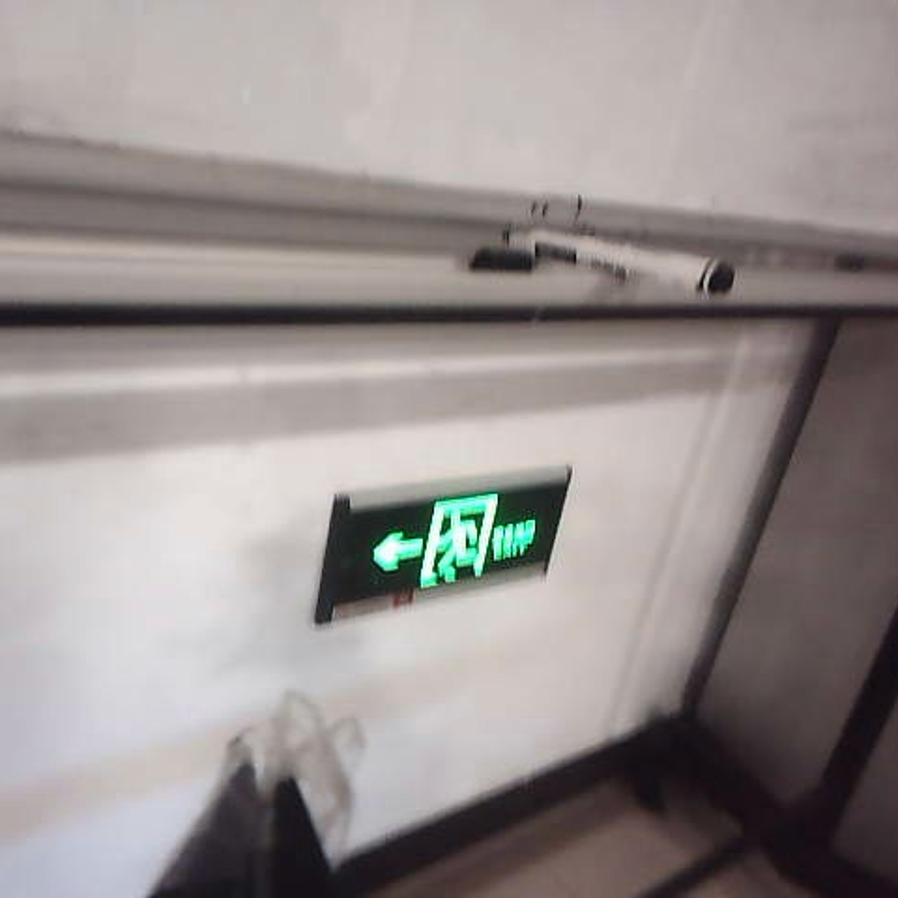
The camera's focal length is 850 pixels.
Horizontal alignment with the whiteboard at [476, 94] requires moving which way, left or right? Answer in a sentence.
To line up with the whiteboard at [476, 94], the gripper must shift right.
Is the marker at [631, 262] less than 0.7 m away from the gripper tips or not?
yes
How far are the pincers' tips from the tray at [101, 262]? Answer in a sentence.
The distance from the fingertips to the tray at [101, 262] is 0.282 m.
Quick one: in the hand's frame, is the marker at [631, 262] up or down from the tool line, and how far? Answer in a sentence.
For the arm to point straight at the marker at [631, 262], its up/down shift in gripper coordinates is 0.046 m down.
